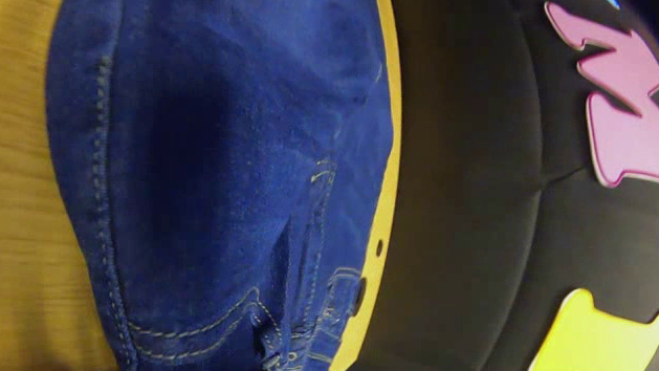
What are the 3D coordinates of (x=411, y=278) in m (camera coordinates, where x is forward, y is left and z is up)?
(0.519, -0.141, -0.160)

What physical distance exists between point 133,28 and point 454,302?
533 mm

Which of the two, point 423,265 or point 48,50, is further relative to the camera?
point 423,265

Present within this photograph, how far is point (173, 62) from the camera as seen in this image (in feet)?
0.256

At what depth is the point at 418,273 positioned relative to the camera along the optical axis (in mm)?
516

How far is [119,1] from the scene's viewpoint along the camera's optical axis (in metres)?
0.063

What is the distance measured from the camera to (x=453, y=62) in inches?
21.44

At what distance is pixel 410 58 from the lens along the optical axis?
59.4cm

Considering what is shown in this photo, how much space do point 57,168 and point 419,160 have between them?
21.20 inches

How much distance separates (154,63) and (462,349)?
1.802ft

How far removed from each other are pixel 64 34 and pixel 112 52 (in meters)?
0.016

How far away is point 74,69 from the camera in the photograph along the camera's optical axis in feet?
0.197

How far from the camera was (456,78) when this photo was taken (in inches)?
21.17

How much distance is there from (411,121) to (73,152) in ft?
1.852

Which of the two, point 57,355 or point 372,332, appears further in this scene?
point 372,332

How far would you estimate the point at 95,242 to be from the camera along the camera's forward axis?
0.068 m

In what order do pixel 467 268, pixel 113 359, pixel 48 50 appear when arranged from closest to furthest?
pixel 48 50
pixel 113 359
pixel 467 268

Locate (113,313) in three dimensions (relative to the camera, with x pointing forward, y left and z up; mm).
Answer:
(70, 57, -39)

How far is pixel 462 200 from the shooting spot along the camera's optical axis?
0.503 m

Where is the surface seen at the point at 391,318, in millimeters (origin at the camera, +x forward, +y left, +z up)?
(519, -117, -238)

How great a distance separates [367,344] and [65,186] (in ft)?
1.878

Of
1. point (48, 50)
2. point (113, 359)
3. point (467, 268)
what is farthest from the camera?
point (467, 268)

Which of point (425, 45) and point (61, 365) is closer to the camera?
point (61, 365)
